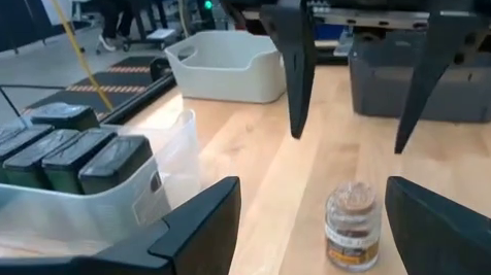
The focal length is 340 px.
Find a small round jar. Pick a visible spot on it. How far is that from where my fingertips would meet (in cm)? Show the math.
Where the fingertips would meet: pixel (312, 196), depth ≈ 11.0 cm
Small round jar: pixel (350, 227), depth ≈ 23.0 cm
Forward = object depth − fingertip depth = 23.0 − 11.0 = 12.0 cm
Right of the fingertips ≈ 3.7 cm
Down from the fingertips ≈ 4.2 cm
Distance = √(forward² + right² + down²) = √(12.0² + 3.7² + 4.2²) = 13.2 cm
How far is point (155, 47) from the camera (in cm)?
417.4
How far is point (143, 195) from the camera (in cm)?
25.7
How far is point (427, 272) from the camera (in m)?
0.081
